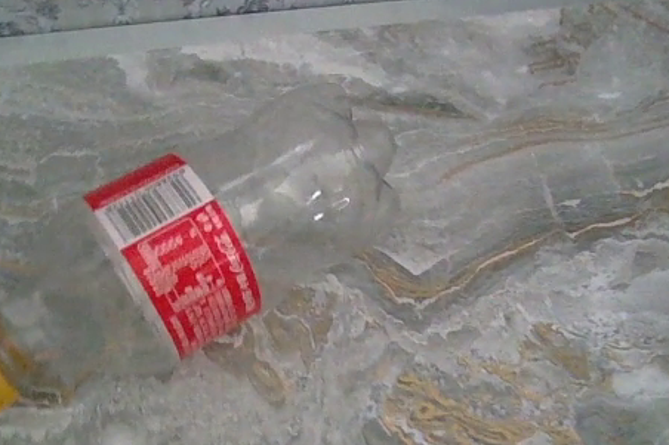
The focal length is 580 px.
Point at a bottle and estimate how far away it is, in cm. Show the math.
Position in the image: (190, 246)
Edge pixels: (120, 178), (202, 344)
Span in pixels = sqrt((202 - 120)^2 + (344 - 178)^2) = 185 px
Actual span ≈ 5.7 cm
Distance from the camera = focal length * actual span / span in pixels = 580 * 5.7 / 185 = 17.9 cm
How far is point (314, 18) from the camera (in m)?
0.28
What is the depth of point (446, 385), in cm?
23.4
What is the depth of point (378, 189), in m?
0.20
